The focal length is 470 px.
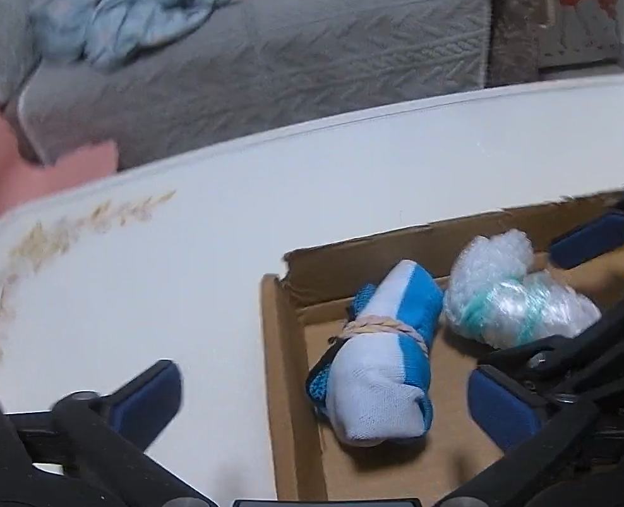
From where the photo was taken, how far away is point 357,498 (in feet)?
0.610

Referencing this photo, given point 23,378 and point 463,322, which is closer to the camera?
point 463,322

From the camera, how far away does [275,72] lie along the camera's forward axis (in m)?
1.001

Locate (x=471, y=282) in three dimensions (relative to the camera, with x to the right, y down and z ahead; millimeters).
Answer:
(75, 13, 214)

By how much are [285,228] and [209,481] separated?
178 millimetres

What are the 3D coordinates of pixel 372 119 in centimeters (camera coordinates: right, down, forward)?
(5.4, -12.0, 40.9)

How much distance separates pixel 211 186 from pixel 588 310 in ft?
0.960

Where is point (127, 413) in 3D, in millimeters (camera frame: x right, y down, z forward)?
(-45, 38, 103)

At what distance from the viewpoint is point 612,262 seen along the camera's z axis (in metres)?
0.245

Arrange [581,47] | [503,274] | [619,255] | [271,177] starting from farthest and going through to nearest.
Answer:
[581,47] → [271,177] → [619,255] → [503,274]

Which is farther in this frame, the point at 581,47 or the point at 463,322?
the point at 581,47

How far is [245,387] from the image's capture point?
0.244 m

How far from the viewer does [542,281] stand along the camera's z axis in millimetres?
208

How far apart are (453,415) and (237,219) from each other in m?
0.210

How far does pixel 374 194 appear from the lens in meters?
0.336

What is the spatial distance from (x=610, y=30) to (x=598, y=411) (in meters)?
1.780

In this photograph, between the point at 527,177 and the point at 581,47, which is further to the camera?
the point at 581,47

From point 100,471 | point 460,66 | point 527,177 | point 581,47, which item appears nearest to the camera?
point 100,471

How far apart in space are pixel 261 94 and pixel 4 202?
2.029 ft

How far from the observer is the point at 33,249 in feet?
1.202

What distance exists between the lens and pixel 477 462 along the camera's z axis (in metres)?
0.185

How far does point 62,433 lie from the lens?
81mm

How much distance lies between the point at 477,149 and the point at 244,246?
0.198 meters
